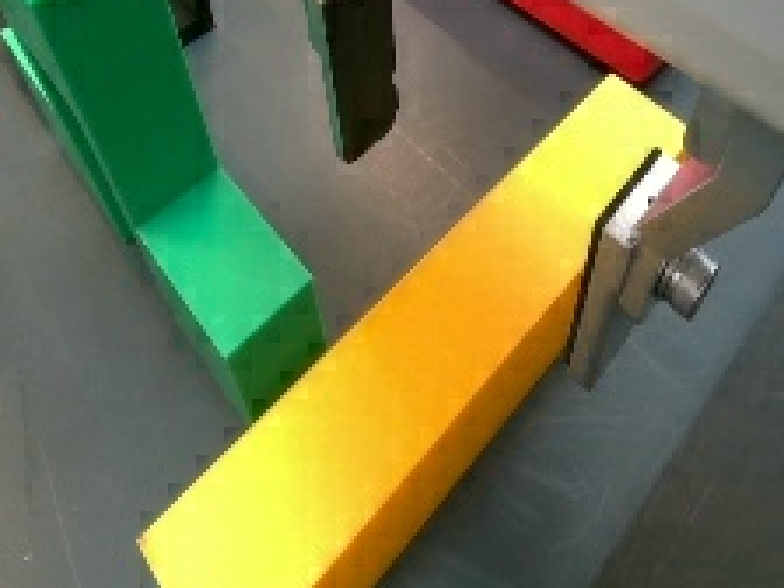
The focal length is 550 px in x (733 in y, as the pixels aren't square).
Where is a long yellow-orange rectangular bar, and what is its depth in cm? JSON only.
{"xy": [271, 551], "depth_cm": 13.1}
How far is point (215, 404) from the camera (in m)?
0.190
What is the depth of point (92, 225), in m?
0.226
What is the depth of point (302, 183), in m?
0.237
